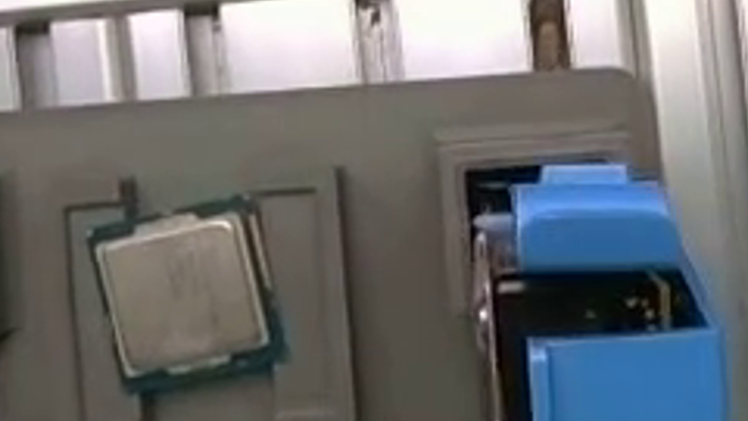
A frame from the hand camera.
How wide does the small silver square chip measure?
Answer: 3.3 centimetres
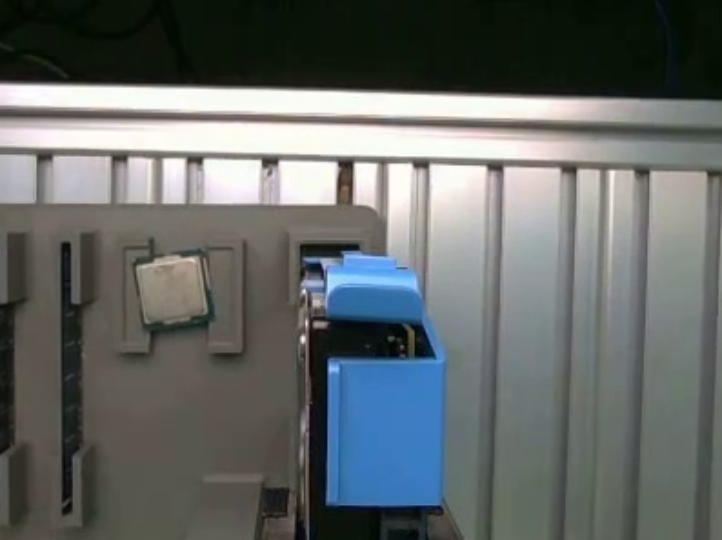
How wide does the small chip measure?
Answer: 3.5 centimetres
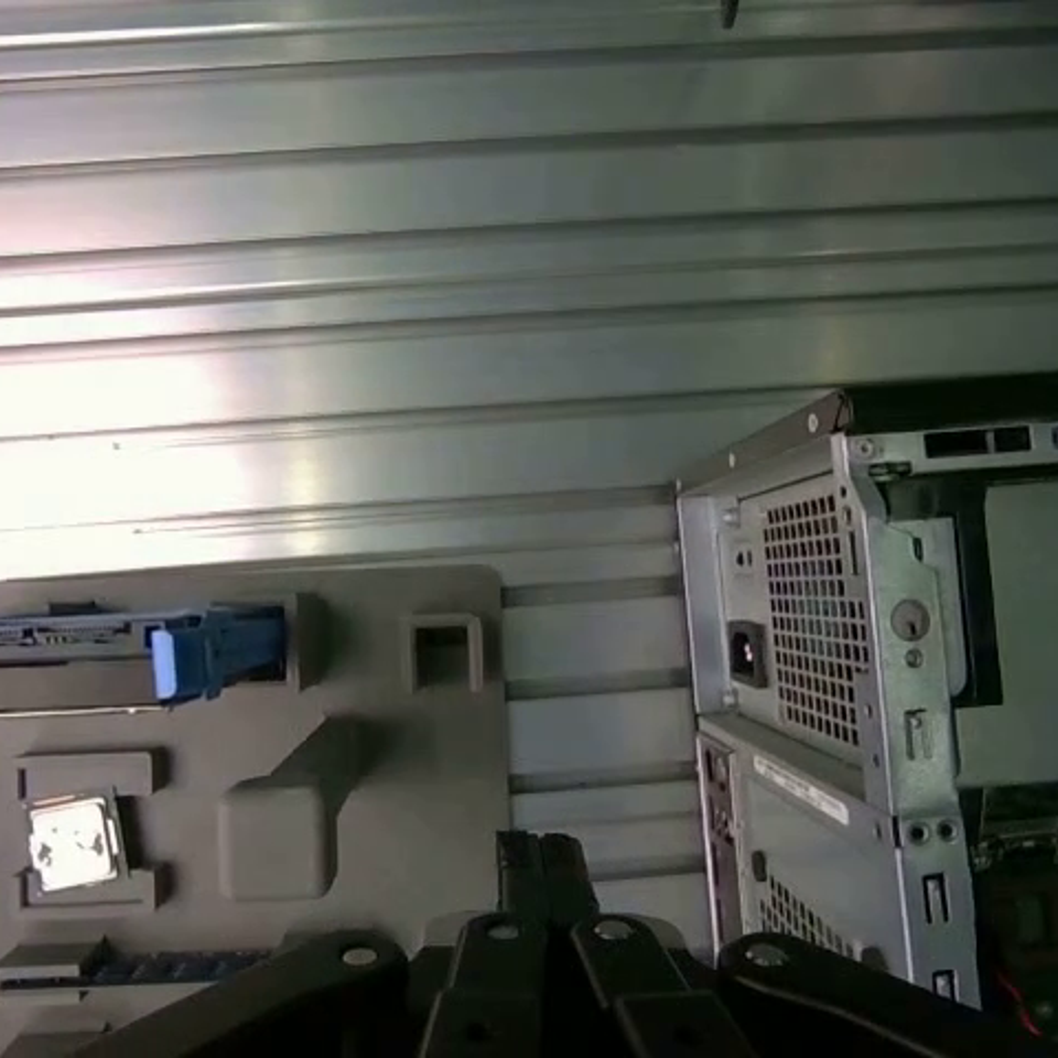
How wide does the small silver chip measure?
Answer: 3.6 centimetres
